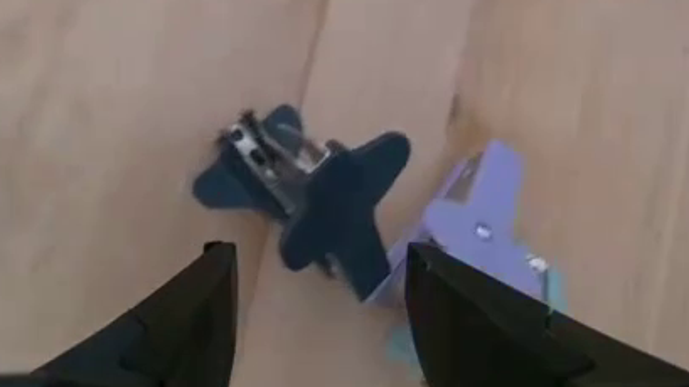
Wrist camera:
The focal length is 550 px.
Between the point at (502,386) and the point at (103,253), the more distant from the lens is the point at (103,253).
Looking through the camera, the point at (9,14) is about 12.8 centimeters away.
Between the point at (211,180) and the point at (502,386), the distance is 9.4 centimeters.
